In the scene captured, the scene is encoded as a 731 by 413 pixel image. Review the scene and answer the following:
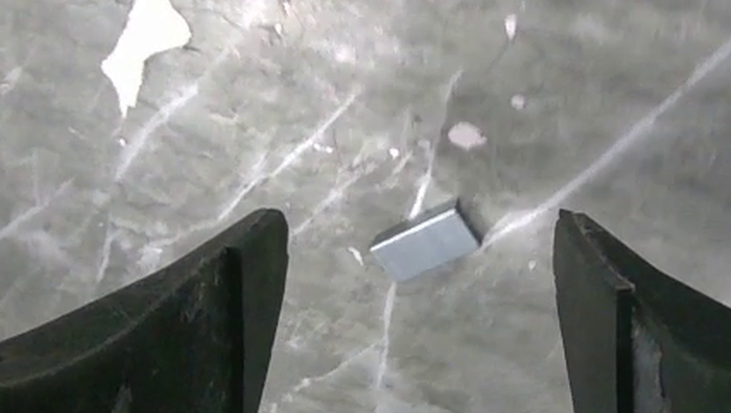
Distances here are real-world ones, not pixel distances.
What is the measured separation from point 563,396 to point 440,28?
107mm

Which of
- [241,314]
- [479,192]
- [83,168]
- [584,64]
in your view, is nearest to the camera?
[241,314]

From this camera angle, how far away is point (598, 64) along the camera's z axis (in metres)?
0.16

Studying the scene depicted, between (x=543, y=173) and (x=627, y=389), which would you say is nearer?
(x=627, y=389)

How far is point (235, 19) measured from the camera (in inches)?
6.95

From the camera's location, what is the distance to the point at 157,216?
213 millimetres

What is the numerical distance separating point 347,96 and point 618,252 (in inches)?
3.32

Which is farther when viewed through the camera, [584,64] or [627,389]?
[584,64]

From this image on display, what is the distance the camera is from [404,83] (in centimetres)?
17.2

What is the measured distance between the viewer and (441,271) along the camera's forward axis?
19.5cm

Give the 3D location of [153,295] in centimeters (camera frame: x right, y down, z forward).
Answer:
(-2.8, 1.2, 10.6)

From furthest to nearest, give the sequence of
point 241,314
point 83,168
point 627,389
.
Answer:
point 83,168
point 241,314
point 627,389

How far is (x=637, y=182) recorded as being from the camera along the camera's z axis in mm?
167

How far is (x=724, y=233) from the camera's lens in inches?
6.57

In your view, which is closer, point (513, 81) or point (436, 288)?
point (513, 81)

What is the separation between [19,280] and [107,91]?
7.7 centimetres

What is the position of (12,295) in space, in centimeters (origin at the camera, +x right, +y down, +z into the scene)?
(-10.7, 2.7, 24.4)

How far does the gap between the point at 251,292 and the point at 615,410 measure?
0.202 ft

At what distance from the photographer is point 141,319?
0.10 meters

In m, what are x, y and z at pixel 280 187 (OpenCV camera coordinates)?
(-0.021, -0.005, 0.196)

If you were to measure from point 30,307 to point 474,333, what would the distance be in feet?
0.46

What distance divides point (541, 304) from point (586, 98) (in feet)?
0.19

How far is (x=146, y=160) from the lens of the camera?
0.669 feet
